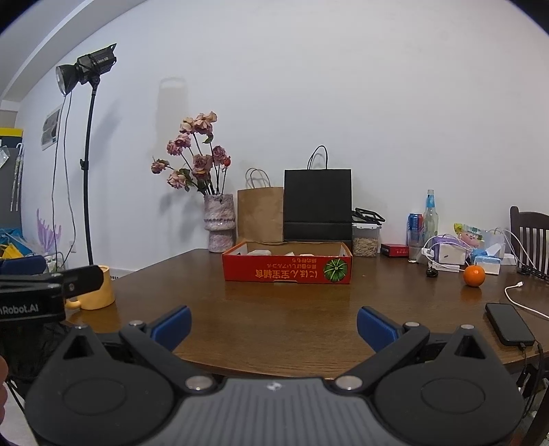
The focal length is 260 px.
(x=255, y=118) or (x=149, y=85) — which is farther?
(x=149, y=85)

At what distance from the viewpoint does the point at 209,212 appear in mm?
1008

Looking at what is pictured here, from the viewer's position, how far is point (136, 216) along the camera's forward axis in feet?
4.094

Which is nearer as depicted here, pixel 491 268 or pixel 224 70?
pixel 491 268

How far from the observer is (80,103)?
1.243 metres

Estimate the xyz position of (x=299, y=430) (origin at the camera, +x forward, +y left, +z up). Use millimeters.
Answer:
(41, -5, -36)

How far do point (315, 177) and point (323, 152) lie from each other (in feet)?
0.509

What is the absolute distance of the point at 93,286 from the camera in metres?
0.148

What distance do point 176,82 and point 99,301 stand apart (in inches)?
46.13

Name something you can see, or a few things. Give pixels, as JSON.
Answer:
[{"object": "black phone", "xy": [509, 323]}]

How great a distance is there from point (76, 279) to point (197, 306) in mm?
377

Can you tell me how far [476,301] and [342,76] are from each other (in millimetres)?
986

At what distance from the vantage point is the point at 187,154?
1098 mm

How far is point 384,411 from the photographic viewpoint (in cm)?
4.3

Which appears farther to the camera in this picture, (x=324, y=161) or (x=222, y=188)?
(x=222, y=188)

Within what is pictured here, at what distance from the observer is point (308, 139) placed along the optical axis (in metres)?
0.982

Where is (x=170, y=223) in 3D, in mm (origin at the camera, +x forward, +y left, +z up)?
(1201, 524, 119)

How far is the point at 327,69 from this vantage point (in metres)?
0.900
